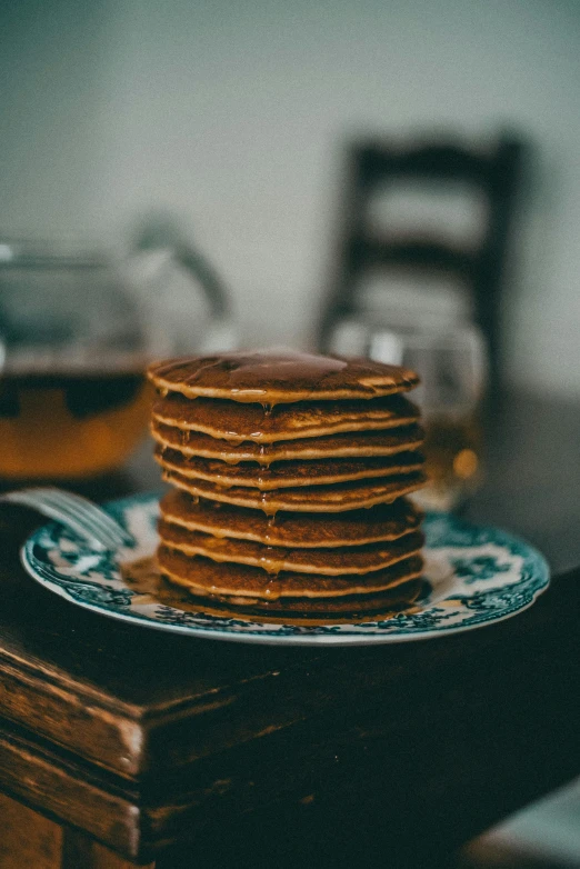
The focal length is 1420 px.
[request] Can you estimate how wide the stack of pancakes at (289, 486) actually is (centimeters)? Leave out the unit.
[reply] 12.7
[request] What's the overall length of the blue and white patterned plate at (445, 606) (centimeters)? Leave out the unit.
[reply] 20.8
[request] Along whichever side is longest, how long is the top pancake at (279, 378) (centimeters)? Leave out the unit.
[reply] 10.8
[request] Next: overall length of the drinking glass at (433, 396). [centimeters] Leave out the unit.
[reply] 9.5
